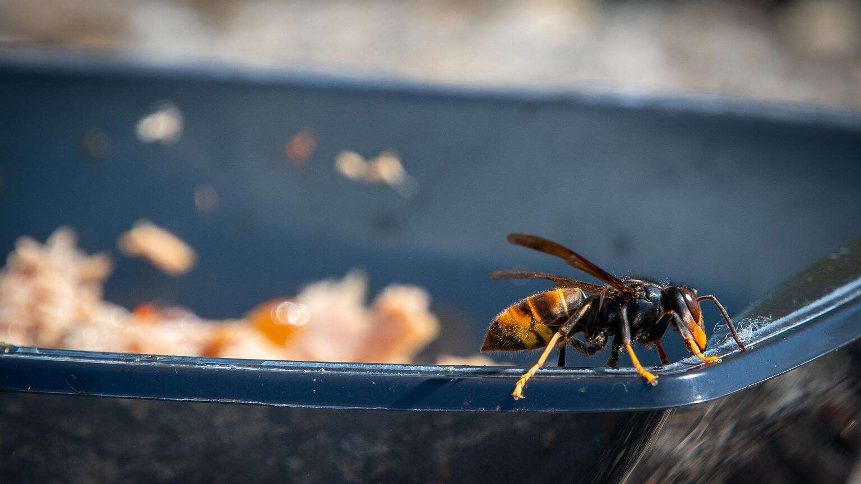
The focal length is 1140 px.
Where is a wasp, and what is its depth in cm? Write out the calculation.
Location: (597, 316)
Endpoints: (499, 313), (732, 321)
Size in the image = sqrt((732 - 499)^2 + (321 - 313)^2) = 233 px
True size ≈ 2.2 cm
Distance from the camera = focal length * true size / size in the image = 1140 * 2.2 / 233 = 10.8 cm
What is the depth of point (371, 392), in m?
0.094
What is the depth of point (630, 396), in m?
0.094
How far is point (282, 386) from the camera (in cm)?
9.4
